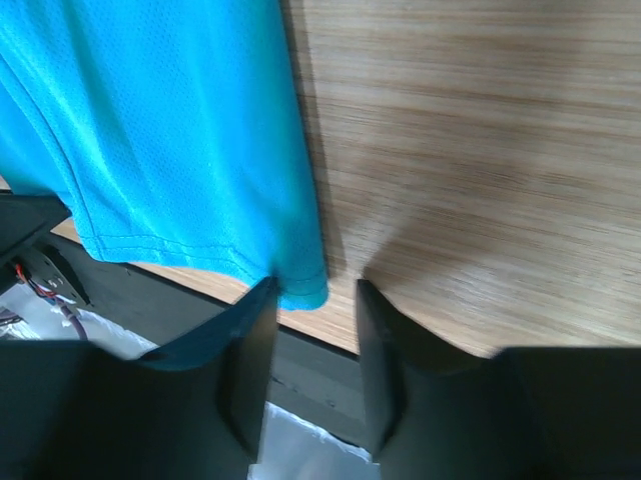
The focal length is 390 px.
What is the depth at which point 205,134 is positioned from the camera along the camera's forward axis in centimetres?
12.3

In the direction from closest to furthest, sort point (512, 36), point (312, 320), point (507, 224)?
point (512, 36)
point (507, 224)
point (312, 320)

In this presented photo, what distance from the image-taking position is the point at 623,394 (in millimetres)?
32

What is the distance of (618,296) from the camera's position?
0.330ft

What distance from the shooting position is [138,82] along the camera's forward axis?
121 millimetres

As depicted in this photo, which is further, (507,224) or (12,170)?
(12,170)

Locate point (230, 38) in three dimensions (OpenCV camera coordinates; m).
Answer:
(-0.022, -0.049, 0.095)

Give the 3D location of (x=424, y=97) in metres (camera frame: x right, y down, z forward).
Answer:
(0.024, -0.033, 0.091)

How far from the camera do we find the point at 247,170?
0.121 metres

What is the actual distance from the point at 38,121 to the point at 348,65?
13.0cm

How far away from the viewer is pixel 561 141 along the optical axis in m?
0.083

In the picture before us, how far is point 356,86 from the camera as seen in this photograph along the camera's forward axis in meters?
0.097

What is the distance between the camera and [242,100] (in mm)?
105

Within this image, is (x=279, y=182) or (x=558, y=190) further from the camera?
(x=279, y=182)

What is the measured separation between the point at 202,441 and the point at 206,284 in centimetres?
16.1

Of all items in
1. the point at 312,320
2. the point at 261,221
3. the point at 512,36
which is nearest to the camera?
the point at 512,36

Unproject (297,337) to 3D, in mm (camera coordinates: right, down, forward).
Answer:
(-13, 51, 206)

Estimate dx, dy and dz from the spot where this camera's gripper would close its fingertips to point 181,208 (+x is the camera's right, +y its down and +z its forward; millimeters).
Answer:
(-51, -30, 0)

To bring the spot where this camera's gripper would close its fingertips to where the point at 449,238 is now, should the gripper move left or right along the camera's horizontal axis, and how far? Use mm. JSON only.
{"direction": "right", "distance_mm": 40}

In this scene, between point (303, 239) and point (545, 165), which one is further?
point (303, 239)

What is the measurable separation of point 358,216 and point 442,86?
5.1 cm

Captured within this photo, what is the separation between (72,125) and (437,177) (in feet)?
0.434

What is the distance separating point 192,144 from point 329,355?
0.124 meters

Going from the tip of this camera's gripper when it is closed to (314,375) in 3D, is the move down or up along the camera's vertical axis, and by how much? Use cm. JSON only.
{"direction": "down", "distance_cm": 6.0}

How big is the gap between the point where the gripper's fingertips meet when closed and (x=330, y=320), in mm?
38

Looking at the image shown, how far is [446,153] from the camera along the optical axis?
97 mm

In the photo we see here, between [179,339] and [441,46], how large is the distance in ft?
0.274
